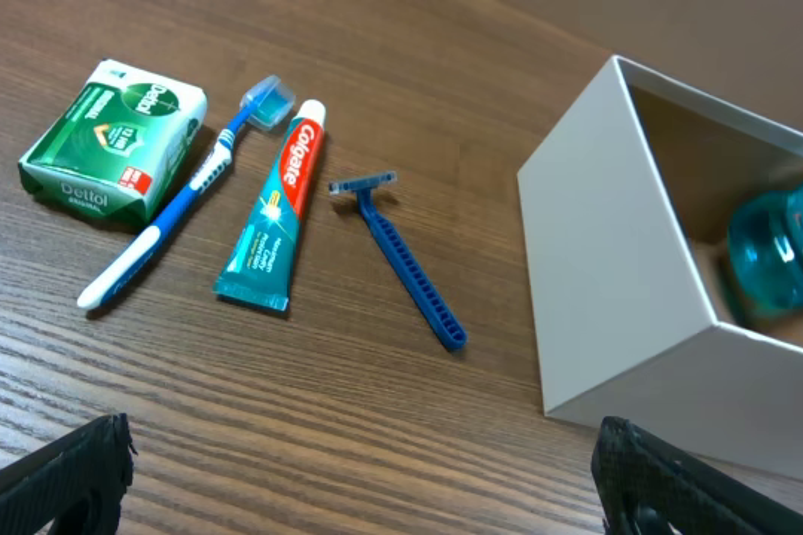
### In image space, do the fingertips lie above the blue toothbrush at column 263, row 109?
No

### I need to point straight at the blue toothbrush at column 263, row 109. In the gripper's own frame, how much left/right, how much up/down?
62 mm to the left, then 30 mm up

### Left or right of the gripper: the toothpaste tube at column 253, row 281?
Left

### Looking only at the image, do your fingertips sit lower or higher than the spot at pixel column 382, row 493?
Higher

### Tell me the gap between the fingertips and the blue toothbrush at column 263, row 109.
247 mm

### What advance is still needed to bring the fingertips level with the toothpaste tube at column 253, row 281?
131 mm

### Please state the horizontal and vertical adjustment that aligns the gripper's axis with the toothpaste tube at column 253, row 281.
52 mm to the left, then 33 mm down

